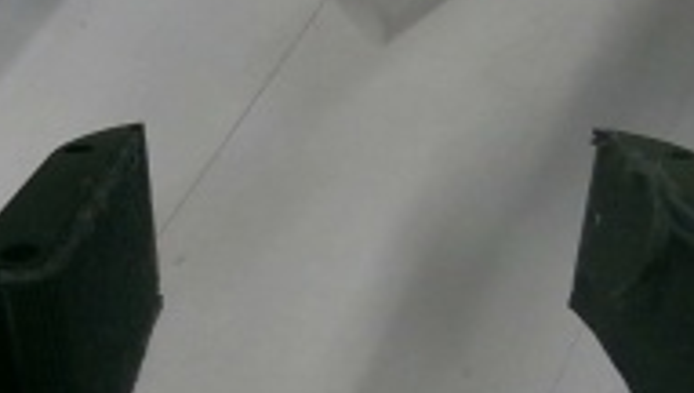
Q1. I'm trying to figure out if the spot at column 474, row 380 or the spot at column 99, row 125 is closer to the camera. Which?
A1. the spot at column 474, row 380

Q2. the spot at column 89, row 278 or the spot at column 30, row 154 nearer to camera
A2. the spot at column 89, row 278

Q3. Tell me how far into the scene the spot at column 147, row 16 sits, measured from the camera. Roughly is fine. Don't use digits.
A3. twenty-two centimetres

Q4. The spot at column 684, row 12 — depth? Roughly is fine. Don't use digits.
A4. nineteen centimetres

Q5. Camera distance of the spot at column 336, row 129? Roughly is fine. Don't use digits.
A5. nineteen centimetres

